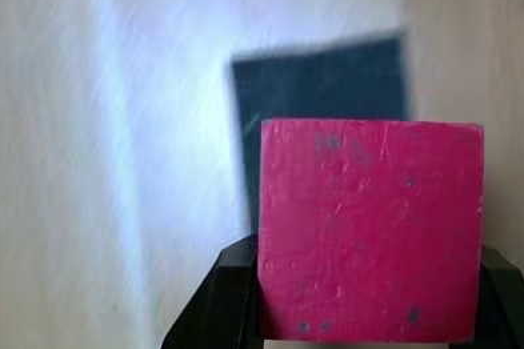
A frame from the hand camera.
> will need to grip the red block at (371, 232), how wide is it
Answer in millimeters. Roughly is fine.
about 43 millimetres
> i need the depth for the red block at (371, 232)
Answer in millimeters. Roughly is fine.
about 100 millimetres
